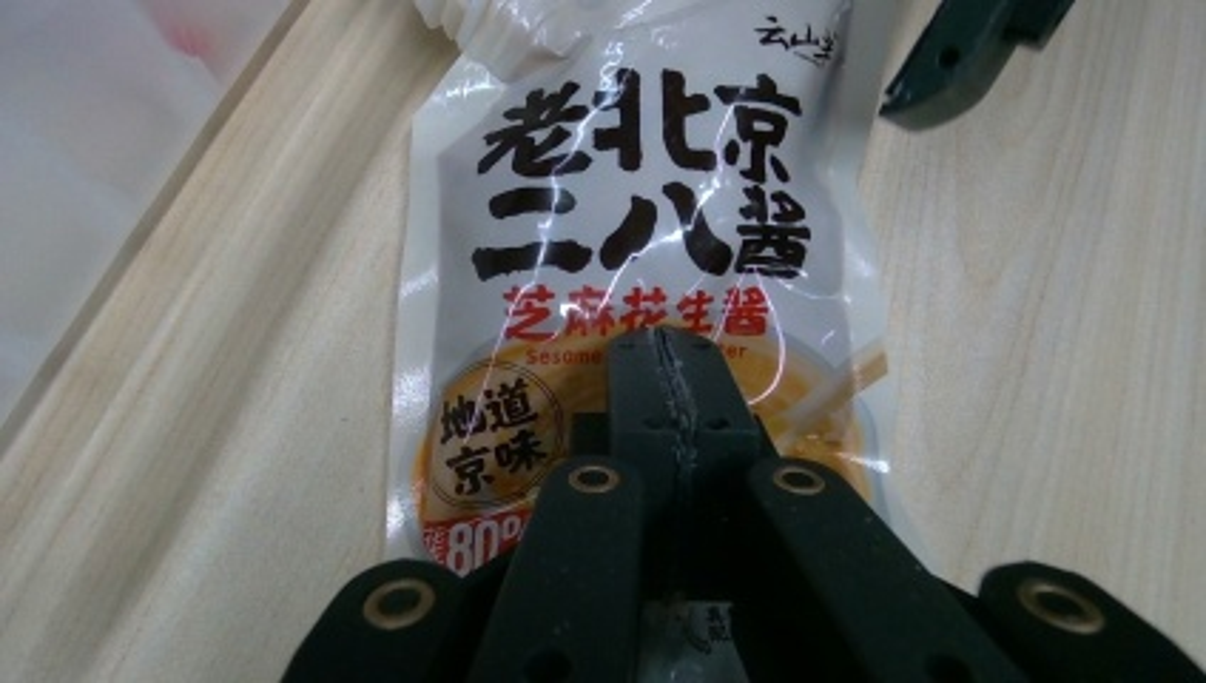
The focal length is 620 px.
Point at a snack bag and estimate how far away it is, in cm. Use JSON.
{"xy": [635, 197], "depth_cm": 8.8}
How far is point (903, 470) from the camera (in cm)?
11.6
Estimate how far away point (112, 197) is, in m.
0.096
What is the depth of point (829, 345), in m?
0.092
